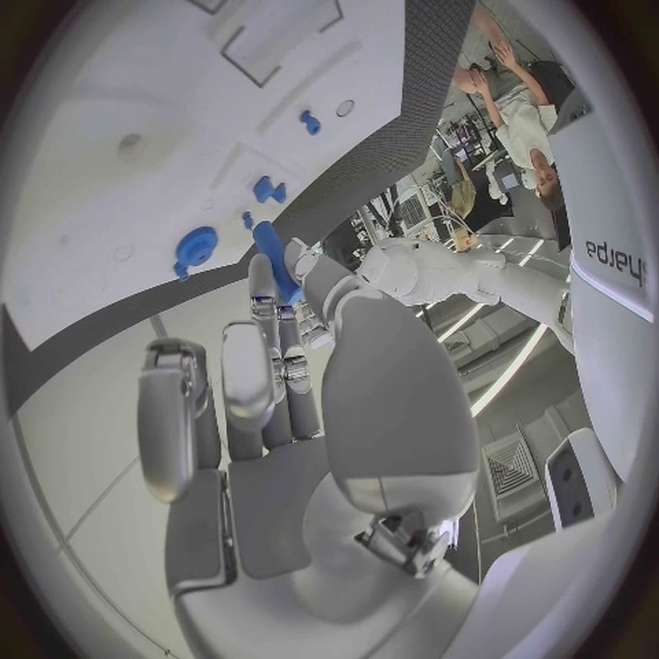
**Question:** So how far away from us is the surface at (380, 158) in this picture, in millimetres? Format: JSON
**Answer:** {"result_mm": 311}

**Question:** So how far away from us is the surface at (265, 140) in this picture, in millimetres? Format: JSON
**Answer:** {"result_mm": 140}

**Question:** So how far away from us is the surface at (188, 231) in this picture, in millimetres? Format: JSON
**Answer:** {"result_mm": 182}

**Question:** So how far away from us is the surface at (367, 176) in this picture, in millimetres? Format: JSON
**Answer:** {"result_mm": 365}

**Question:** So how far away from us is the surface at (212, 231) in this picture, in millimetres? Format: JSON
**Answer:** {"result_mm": 208}

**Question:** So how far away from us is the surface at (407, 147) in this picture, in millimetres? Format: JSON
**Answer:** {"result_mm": 311}

